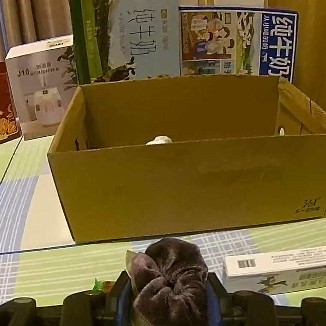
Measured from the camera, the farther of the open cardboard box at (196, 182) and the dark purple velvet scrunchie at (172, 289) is the open cardboard box.
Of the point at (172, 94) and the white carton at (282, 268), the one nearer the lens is the white carton at (282, 268).
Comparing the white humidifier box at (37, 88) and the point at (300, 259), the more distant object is the white humidifier box at (37, 88).
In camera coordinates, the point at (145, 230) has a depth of 14.9 inches.
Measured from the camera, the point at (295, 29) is 25.5 inches away.
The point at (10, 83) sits 21.9 inches from the camera.
